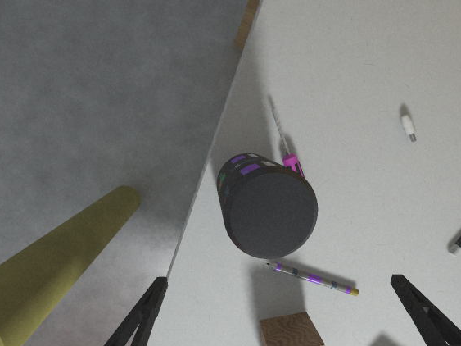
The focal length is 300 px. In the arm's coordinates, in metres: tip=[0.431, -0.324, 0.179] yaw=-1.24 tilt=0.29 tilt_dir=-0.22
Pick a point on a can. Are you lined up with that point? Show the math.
Can: pixel (265, 206)
Going straight down, the gripper lands at: (248, 219)
Error right in the image: about 0.012 m
Error up in the image: about 0.007 m
Image right, in the arm's axes = (cos(yaw), sin(yaw)) = (cos(-1.24), sin(-1.24)) = (0.325, -0.946)
Image up, in the arm's axes = (-sin(yaw), cos(yaw)) = (0.946, 0.325)
Move = error right * image right + error up * image up = 0.012 * (0.325, -0.946) + 0.007 * (0.946, 0.325) = (0.011, -0.009) m
Goal = tip + move = (0.431, -0.324) + (0.011, -0.009) = (0.442, -0.333) m
Distance to move = sqrt(0.011^2 + (-0.009)^2) = 0.014 m
Lined up (within 0.02 m)? 0.014 < 0.02, so yes
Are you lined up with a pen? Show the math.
Pen: pixel (314, 279)
Going straight down, the gripper lands at: (248, 219)
Error right in the image: about 0.091 m
Error up in the image: about -0.113 m
Image right, in the arm's axes = (cos(yaw), sin(yaw)) = (cos(-1.24), sin(-1.24)) = (0.325, -0.946)
Image up, in the arm's axes = (-sin(yaw), cos(yaw)) = (0.946, 0.325)
Move = error right * image right + error up * image up = 0.091 * (0.325, -0.946) + (-0.113) * (0.946, 0.325) = (-0.077, -0.123) m
Goal = tip + move = (0.431, -0.324) + (-0.077, -0.123) = (0.354, -0.447) m
Distance to move = sqrt((-0.077)^2 + (-0.123)^2) = 0.145 m
Lined up (within 0.02 m)? 0.145 >= 0.02, so no
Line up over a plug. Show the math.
Plug: pixel (409, 127)
Going straight down, the gripper lands at: (248, 219)
Error right in the image: about 0.193 m
Error up in the image: about 0.057 m
Image right, in the arm's axes = (cos(yaw), sin(yaw)) = (cos(-1.24), sin(-1.24)) = (0.325, -0.946)
Image up, in the arm's axes = (-sin(yaw), cos(yaw)) = (0.946, 0.325)
Move = error right * image right + error up * image up = 0.193 * (0.325, -0.946) + 0.057 * (0.946, 0.325) = (0.117, -0.164) m
Goal = tip + move = (0.431, -0.324) + (0.117, -0.164) = (0.548, -0.488) m
Distance to move = sqrt(0.117^2 + (-0.164)^2) = 0.201 m
Lined up to begin with (within 0.02 m)? 0.201 >= 0.02, so no
